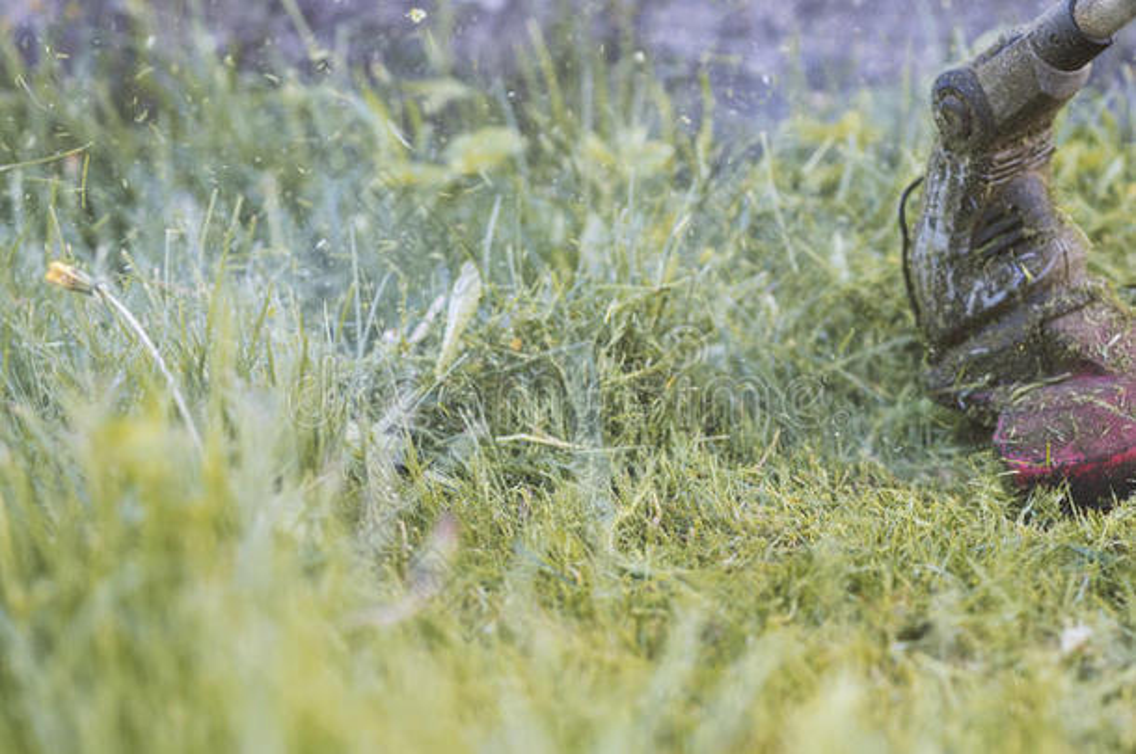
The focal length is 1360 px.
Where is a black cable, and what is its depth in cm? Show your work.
Location: (907, 250)
Opposite edges: (907, 187), (917, 324)
Span in pixels = sqrt((917 - 907)^2 + (324 - 187)^2) = 137 px
True span ≈ 7.0 cm
Depth = focal length * true span / span in pixels = 1360 * 7.0 / 137 = 69.5 cm
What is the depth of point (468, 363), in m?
0.658
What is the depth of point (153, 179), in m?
0.808
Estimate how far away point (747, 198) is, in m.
0.824
